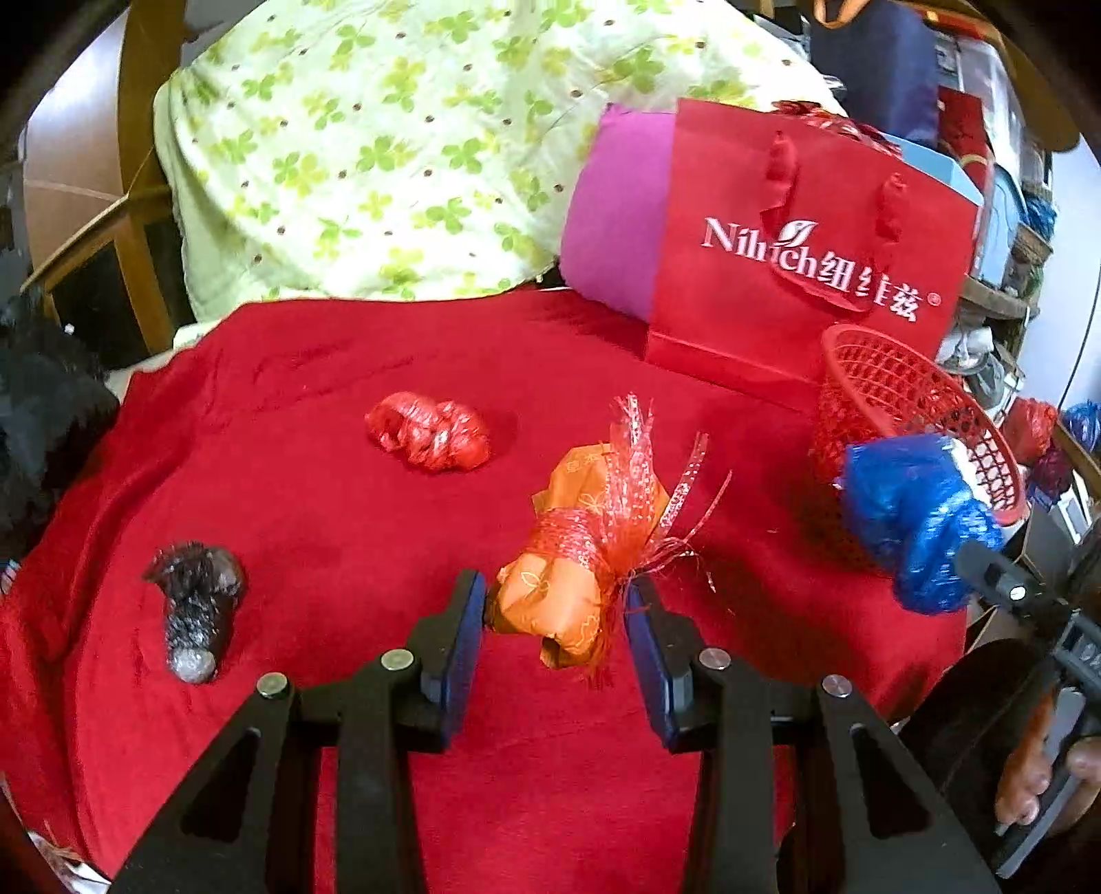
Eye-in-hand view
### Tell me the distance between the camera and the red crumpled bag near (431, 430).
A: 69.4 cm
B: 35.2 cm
B

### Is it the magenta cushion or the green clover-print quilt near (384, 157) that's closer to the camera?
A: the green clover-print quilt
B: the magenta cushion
B

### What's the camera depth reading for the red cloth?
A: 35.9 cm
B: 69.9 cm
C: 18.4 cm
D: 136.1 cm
A

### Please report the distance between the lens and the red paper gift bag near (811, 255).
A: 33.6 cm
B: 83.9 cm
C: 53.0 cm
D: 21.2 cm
A

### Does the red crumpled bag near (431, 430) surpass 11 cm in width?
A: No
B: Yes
A

